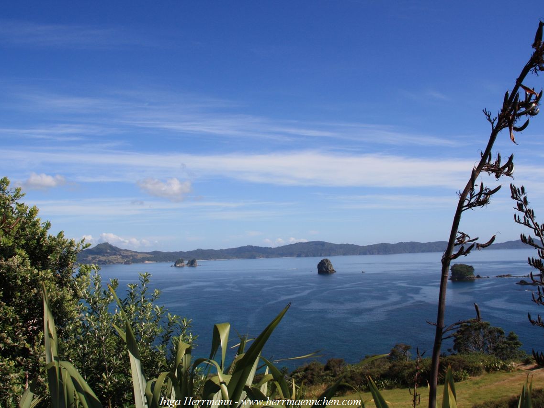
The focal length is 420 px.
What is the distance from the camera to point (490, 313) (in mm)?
49606

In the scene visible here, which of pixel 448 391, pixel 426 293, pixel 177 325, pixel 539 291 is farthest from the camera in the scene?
pixel 426 293

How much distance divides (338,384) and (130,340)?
2.61 feet

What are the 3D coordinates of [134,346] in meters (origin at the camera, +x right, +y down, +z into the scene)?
(-0.53, 0.55, 1.58)

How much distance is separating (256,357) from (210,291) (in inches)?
3006

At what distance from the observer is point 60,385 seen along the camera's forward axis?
1.50 m

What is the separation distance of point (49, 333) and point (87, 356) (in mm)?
4493

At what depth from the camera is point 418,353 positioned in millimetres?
2280

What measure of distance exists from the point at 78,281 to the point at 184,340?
308 cm

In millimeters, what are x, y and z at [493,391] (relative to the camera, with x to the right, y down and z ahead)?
(7993, 6805, 15364)

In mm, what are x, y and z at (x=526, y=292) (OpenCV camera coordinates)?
(40783, 14170, 68213)

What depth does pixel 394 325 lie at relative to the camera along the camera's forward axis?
4606cm

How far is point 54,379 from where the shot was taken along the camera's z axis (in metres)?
1.50

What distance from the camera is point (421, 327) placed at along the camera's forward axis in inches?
1768

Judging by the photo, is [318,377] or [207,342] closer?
[318,377]

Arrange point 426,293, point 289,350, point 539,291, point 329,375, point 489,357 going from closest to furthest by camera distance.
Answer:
point 539,291 → point 489,357 → point 329,375 → point 289,350 → point 426,293

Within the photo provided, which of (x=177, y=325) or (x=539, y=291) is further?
(x=177, y=325)

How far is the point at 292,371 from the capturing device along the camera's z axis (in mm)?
28960

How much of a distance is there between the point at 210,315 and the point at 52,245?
4271 centimetres

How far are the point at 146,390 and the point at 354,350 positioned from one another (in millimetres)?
39478

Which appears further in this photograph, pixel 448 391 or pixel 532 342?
pixel 532 342

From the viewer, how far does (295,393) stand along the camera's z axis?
2055mm

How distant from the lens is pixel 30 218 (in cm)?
785
